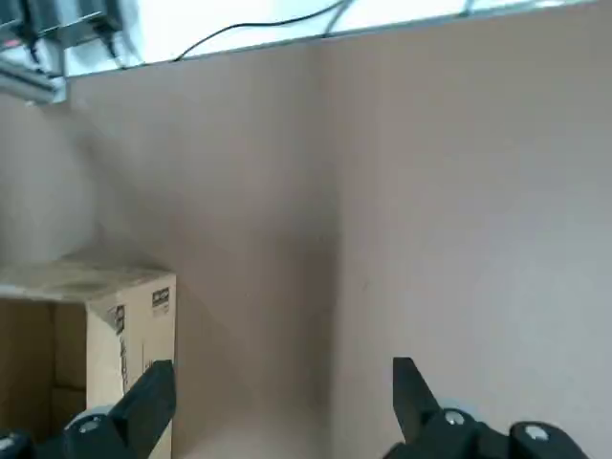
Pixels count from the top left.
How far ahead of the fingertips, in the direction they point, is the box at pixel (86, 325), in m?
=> approx. 0.278 m
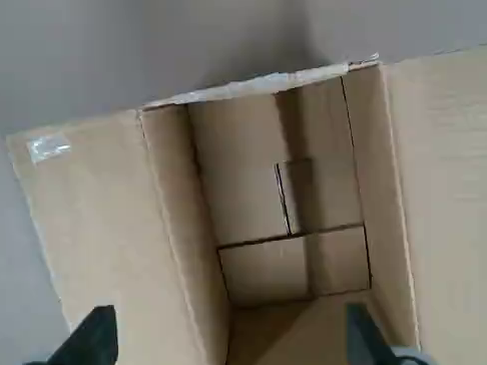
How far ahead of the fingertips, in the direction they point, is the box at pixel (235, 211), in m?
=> approx. 0.428 m
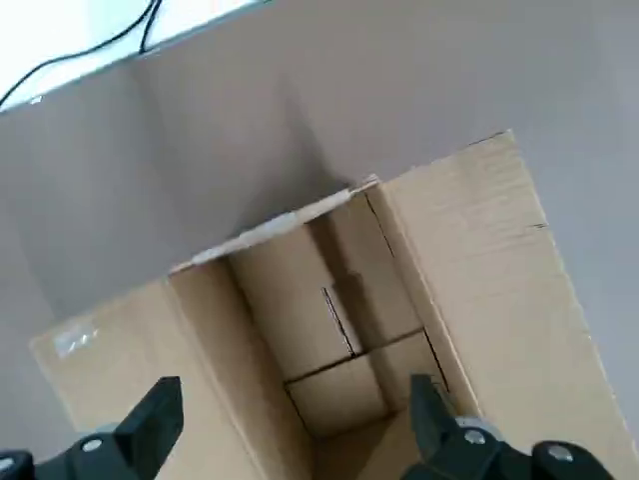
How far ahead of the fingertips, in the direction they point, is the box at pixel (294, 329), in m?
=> approx. 0.413 m
